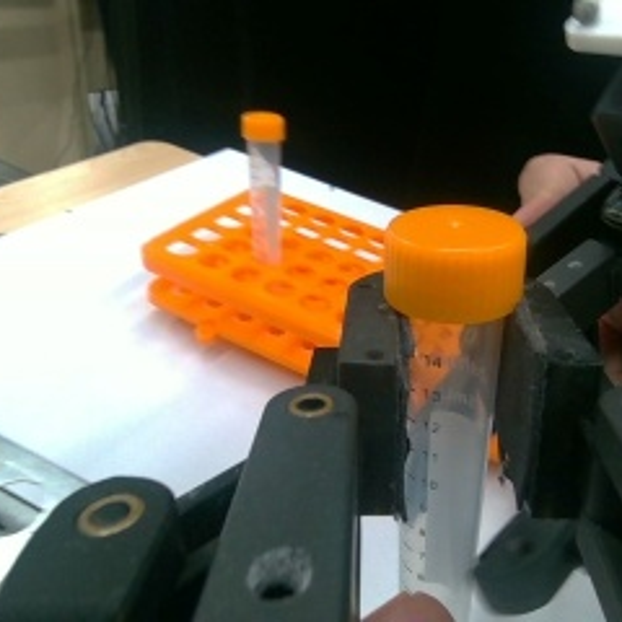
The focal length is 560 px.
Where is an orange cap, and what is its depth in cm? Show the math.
Position in the image: (452, 265)
Opposite edges: (384, 265), (524, 265)
Apparent size = 524 − 384 = 140 px
Real size ≈ 2.1 cm
Distance from the camera = focal length × real size ÷ apparent size = 560 × 2.1 ÷ 140 = 8.4 cm
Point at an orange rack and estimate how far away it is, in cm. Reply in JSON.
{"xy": [226, 257], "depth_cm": 32.8}
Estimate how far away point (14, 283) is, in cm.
35.2
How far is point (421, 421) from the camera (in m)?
0.090
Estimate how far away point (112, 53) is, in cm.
127.5
